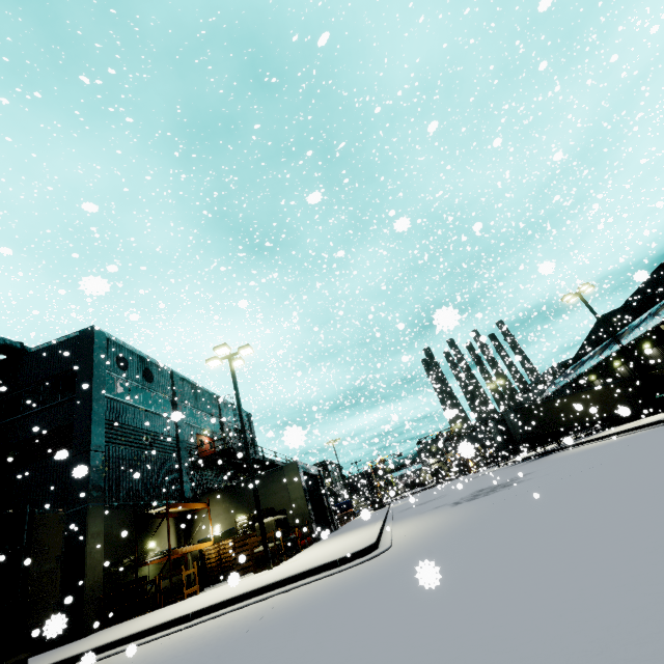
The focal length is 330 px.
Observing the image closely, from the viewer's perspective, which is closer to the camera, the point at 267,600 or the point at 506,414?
the point at 267,600

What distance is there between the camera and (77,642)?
12.3 meters

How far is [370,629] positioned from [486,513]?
7134mm

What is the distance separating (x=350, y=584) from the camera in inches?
264

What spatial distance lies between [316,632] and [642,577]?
3874 mm

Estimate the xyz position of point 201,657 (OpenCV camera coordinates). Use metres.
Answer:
(-2.11, 5.27, 5.38)

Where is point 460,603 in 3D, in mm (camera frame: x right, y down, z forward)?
(1439, 3047, 3729)

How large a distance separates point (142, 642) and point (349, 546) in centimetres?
610

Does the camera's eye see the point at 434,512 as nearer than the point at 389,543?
No

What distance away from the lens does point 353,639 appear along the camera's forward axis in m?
3.77

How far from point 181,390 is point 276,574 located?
20240 millimetres

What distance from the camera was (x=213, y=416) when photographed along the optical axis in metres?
31.7

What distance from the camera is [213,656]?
17.2ft

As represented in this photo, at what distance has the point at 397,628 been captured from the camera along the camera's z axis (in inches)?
144

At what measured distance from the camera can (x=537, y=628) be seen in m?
2.65

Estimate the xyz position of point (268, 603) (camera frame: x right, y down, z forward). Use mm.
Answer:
(-1532, 6515, 7973)

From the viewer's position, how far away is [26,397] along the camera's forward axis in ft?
61.9

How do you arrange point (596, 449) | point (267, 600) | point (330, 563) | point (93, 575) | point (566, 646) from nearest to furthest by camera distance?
point (566, 646) < point (267, 600) < point (330, 563) < point (93, 575) < point (596, 449)

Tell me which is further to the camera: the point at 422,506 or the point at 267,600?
the point at 422,506

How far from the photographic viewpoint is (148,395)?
23.3m

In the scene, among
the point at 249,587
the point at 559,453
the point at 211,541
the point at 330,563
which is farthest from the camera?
the point at 559,453

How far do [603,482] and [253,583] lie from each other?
1021 centimetres

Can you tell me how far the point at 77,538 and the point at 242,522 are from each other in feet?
27.5
